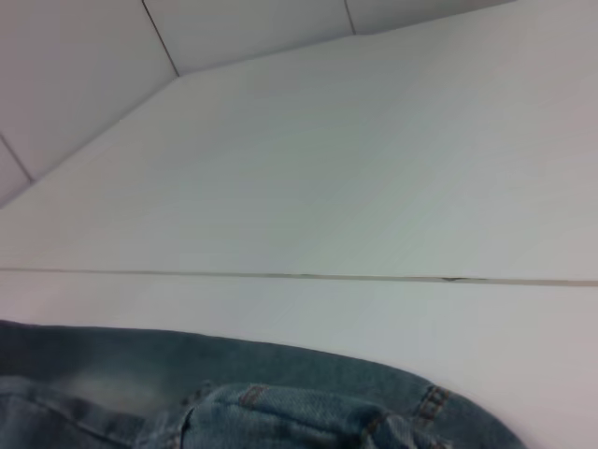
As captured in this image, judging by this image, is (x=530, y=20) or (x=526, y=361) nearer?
(x=526, y=361)

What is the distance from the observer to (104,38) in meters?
0.977

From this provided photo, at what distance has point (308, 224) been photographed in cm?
47.5

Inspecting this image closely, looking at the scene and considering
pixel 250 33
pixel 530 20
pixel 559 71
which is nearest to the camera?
pixel 559 71

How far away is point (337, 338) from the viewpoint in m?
0.344

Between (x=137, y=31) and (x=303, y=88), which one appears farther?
(x=137, y=31)

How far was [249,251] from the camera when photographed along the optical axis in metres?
0.475

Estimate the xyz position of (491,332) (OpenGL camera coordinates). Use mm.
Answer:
(100, -57, -306)

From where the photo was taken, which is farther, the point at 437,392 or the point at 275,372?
the point at 275,372

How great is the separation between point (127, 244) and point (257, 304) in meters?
0.229

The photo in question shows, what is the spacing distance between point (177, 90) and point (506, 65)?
0.666 meters

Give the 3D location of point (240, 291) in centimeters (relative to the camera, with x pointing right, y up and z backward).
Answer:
(-4.9, -5.0, -42.8)

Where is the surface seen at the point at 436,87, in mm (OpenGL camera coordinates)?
(145, 153, -629)

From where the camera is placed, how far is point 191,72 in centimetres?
109.6

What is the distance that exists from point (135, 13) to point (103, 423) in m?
0.868

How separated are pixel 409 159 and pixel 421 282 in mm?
179

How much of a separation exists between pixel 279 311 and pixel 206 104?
0.613 m

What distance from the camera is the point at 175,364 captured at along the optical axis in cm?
37.7

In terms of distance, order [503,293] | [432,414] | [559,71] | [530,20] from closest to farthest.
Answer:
[432,414]
[503,293]
[559,71]
[530,20]

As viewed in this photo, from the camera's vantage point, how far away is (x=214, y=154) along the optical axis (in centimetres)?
71.0

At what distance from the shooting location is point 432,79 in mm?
655

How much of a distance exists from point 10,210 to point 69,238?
0.235 metres

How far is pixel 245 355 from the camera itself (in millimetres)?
358
